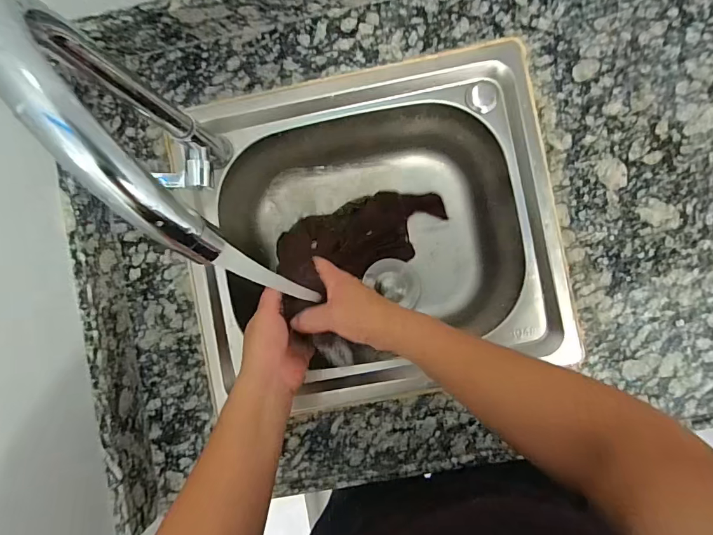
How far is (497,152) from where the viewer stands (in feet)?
1.63

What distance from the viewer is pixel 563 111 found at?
469mm

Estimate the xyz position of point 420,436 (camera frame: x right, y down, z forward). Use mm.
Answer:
(72, 190, 472)

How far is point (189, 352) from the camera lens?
0.49 m

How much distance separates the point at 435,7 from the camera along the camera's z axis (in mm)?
476

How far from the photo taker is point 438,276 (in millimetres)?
617

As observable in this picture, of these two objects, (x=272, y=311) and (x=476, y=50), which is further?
(x=476, y=50)

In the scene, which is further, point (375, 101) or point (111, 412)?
point (375, 101)

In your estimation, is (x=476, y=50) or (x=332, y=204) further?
(x=332, y=204)

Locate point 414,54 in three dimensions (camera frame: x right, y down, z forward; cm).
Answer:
(6.5, -24.2, 47.8)

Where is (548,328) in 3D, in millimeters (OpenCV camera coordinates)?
(217, 69, 474)

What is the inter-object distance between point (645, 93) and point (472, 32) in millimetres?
201

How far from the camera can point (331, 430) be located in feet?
1.56

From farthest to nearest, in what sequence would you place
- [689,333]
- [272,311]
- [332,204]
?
1. [332,204]
2. [689,333]
3. [272,311]

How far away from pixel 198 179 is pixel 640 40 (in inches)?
19.83

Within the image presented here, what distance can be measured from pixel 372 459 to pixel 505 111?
0.42 metres

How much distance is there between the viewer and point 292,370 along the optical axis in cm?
40.4

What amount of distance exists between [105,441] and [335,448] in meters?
0.24

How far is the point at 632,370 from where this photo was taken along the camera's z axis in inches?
18.06

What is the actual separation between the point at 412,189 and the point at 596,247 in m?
0.26

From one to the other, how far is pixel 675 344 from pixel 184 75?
2.069 feet

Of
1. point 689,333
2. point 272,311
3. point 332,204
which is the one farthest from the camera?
point 332,204

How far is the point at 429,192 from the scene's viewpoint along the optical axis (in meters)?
0.62
